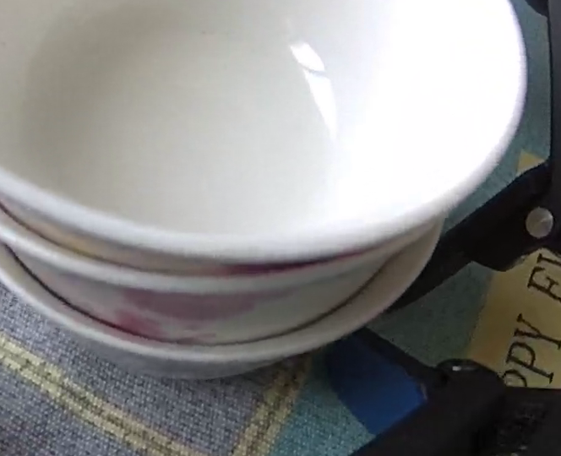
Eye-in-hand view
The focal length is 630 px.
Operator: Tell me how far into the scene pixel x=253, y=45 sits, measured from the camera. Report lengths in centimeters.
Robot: about 14.5 cm
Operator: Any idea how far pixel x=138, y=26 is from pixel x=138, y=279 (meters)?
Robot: about 0.082 m
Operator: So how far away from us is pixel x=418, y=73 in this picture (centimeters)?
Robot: about 12.5 cm
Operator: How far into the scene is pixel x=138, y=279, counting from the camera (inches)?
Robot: about 3.0 in
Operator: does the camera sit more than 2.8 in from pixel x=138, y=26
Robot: yep
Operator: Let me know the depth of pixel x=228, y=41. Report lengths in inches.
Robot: about 5.7 in
